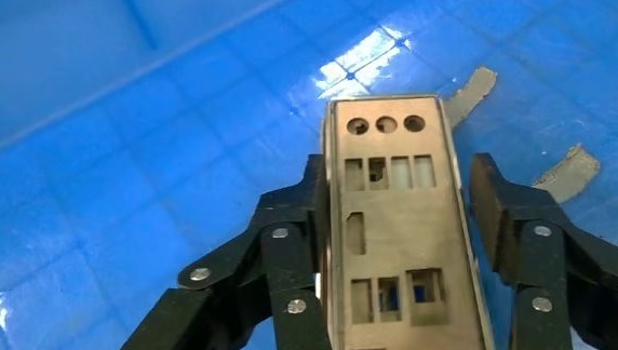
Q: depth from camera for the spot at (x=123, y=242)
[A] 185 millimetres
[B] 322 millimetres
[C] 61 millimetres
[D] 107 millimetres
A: [A]
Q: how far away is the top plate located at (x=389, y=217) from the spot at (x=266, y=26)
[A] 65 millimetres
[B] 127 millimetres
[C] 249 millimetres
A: [B]
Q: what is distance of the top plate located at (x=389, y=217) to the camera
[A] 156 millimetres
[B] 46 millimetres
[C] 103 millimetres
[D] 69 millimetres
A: [A]
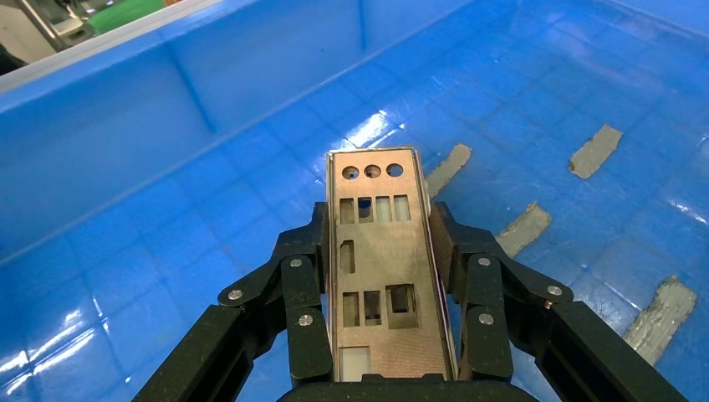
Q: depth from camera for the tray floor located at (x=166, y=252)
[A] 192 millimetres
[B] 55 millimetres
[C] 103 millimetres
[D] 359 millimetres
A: [A]
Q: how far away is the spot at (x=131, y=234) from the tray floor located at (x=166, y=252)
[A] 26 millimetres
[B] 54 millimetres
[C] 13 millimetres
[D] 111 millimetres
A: [A]
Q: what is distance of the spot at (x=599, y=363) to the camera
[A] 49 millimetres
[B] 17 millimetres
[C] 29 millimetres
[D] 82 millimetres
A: [D]
